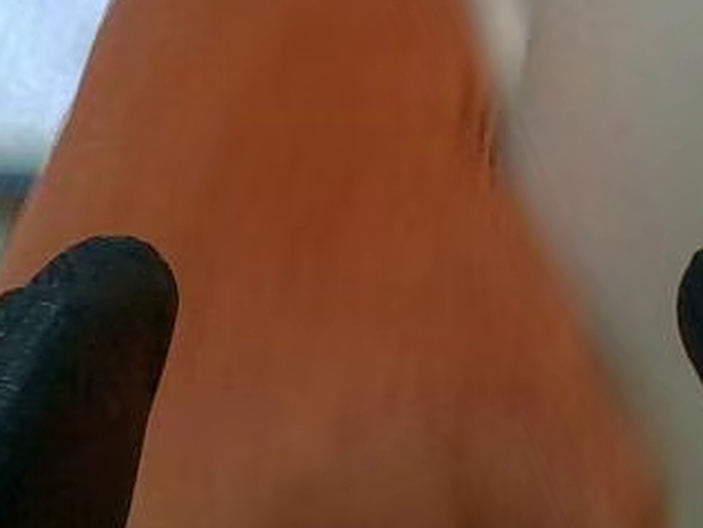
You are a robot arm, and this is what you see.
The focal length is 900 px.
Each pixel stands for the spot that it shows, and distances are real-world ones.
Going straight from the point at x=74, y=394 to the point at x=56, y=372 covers 0.3 centimeters.
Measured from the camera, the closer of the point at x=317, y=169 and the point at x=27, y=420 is the point at x=27, y=420.
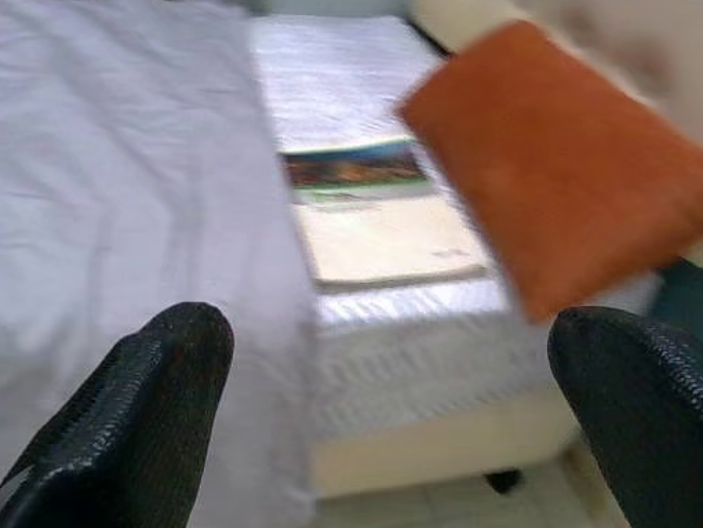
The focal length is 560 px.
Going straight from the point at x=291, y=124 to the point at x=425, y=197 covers 24.9 centimeters.
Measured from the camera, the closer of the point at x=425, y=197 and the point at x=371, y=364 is the point at x=371, y=364.
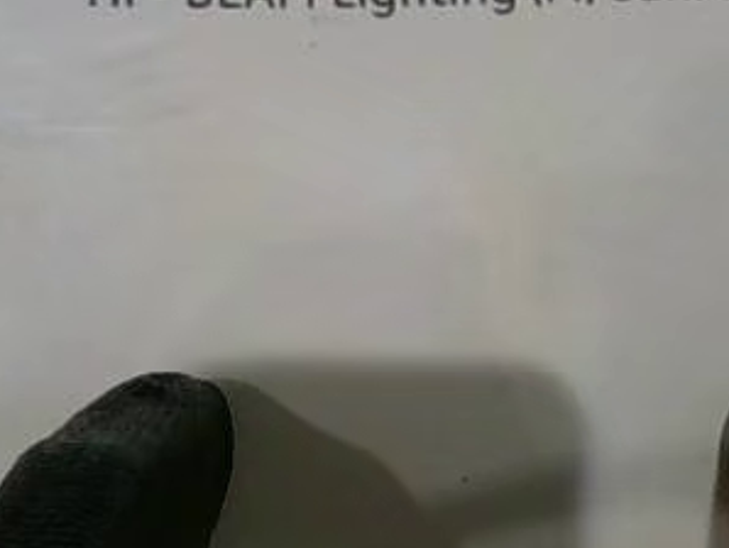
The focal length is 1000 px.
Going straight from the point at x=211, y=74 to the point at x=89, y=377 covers 3.5 centimeters.
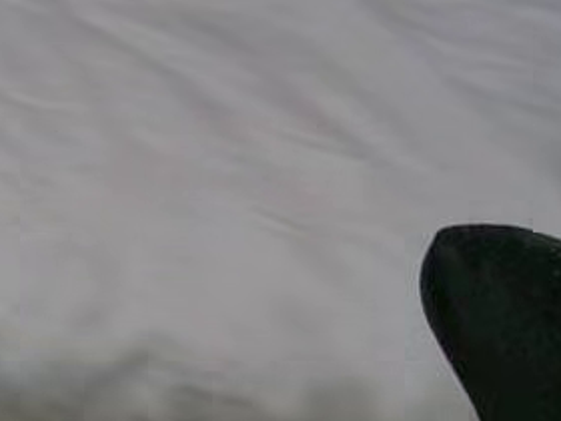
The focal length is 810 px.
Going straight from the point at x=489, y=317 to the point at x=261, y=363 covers 33.4 centimeters.
